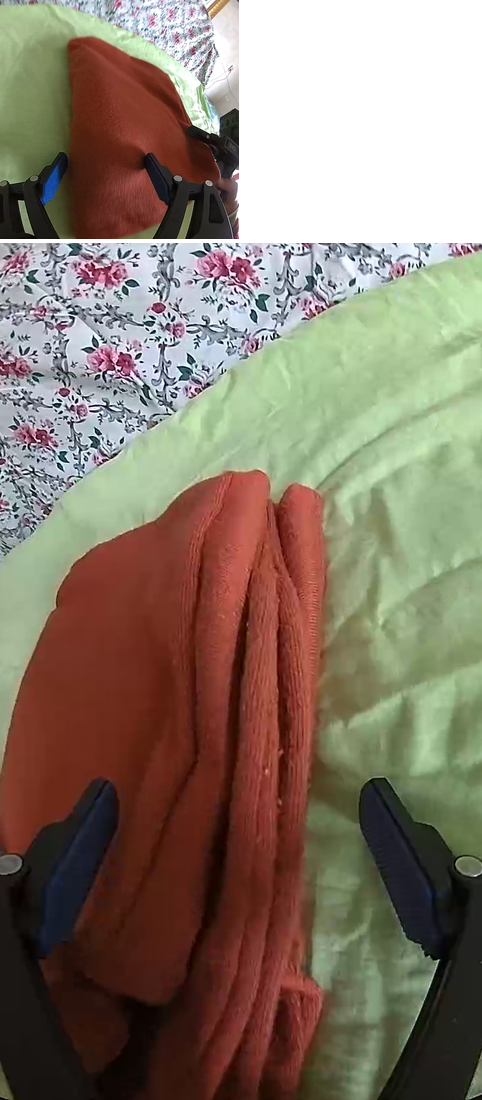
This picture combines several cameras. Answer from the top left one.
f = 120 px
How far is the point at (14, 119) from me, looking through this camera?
3.8 inches from the camera.
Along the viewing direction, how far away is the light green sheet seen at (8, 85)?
Maybe 3.9 inches.
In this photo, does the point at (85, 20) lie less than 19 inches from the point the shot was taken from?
yes
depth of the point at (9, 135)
Looks like 3.5 inches.
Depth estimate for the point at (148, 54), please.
The point at (148, 54) sits about 13.1 inches away.
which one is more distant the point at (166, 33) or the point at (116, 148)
The point at (166, 33), I'd say.
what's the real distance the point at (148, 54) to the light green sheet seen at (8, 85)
Close to 14.6 inches.
